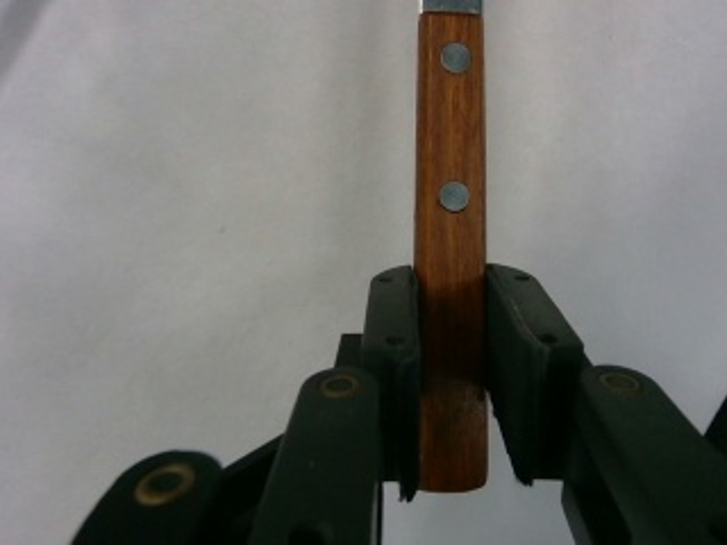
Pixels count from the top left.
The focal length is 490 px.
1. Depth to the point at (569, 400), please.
Approx. 68 millimetres.
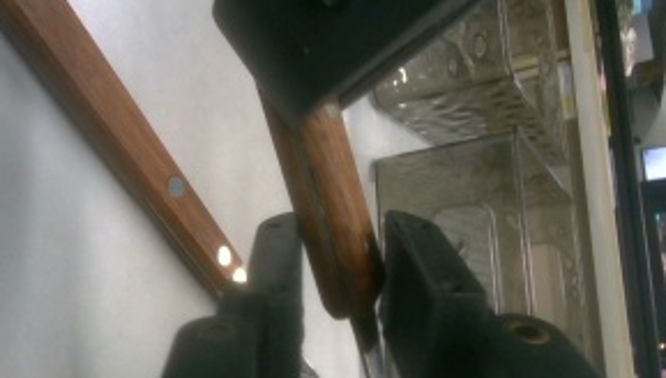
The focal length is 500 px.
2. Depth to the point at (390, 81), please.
Approx. 287 millimetres.
